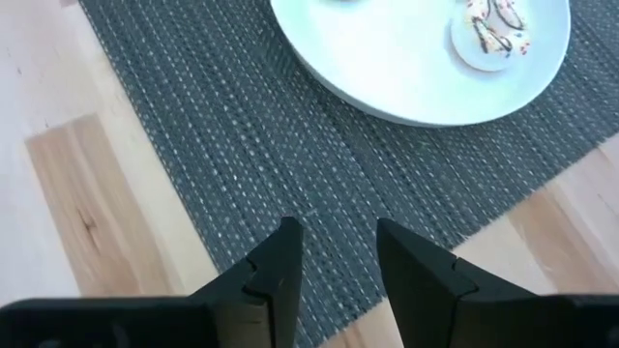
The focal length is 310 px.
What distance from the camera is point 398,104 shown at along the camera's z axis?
0.630 feet

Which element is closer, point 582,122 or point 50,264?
point 50,264

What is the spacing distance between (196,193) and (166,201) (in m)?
0.016

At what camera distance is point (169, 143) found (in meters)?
0.175

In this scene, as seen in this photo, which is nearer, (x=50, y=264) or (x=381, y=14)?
(x=50, y=264)

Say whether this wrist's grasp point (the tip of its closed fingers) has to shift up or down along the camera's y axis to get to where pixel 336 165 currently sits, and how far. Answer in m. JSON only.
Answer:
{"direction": "up", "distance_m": 0.026}

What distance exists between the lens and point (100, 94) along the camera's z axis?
0.585 ft

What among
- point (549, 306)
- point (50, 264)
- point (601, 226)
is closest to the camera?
point (549, 306)

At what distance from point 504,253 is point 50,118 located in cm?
26.5

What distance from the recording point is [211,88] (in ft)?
0.612

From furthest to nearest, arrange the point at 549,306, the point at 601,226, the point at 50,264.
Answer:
the point at 601,226
the point at 50,264
the point at 549,306

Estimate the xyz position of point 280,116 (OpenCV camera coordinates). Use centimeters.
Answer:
(-1.8, -3.7, 18.7)

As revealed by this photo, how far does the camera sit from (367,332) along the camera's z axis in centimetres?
16.1

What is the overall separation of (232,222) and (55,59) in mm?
141

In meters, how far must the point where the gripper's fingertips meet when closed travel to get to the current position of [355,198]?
0.072

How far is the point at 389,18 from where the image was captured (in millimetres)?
209

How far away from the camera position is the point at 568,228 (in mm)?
189

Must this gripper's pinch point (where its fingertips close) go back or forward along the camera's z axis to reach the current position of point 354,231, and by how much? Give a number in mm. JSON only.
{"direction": "forward", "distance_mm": 65}

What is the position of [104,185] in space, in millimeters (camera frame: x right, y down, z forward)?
(-109, 3, 166)

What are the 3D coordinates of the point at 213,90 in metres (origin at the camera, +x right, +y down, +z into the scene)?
(-0.058, -0.053, 0.187)

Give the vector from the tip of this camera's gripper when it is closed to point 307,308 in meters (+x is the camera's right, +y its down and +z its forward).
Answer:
(-0.012, 0.048, 0.052)

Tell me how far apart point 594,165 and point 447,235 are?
0.379 feet

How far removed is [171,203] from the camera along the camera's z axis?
0.167 meters

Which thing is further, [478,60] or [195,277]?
[478,60]

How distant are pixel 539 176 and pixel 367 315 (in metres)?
0.139

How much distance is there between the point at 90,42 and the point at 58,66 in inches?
0.89

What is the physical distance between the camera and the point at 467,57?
19.9 centimetres
